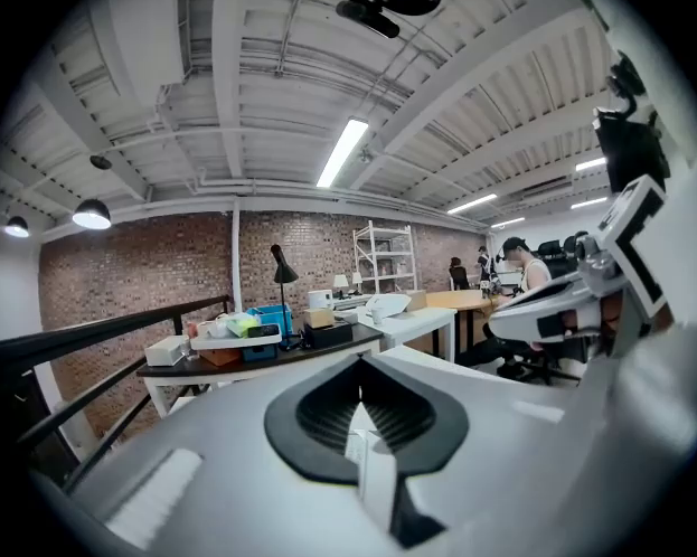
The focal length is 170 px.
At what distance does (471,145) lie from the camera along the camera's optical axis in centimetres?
183.8

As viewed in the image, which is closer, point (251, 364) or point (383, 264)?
point (251, 364)

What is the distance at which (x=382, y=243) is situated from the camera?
3.490 meters

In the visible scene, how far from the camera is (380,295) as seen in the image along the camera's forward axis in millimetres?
1409

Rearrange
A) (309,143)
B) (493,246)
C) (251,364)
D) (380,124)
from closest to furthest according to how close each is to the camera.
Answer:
(251,364) < (380,124) < (309,143) < (493,246)

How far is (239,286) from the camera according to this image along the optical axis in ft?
7.676

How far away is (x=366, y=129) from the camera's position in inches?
46.31

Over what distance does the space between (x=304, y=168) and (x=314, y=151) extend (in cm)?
43.6

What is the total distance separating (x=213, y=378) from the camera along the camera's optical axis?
521 millimetres

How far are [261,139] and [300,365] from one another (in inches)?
100.46

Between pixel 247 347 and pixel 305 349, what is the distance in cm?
25.1

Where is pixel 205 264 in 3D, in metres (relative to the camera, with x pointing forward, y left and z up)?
(2.204, 2.254, 0.201)

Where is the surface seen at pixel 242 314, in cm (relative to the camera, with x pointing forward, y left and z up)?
(72.2, 50.4, -17.5)

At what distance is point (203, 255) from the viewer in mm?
2190

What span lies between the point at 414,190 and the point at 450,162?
1.015 meters

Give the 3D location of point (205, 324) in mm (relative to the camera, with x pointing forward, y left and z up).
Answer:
(734, 760, -252)

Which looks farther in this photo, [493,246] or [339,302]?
[493,246]

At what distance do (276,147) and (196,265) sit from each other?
2151 mm

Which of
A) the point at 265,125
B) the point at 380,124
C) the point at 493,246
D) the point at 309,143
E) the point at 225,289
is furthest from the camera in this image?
the point at 493,246

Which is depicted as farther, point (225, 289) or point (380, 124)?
point (225, 289)

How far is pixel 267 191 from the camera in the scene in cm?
231.5

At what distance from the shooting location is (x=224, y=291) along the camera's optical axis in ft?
7.627

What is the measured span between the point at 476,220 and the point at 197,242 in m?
7.171
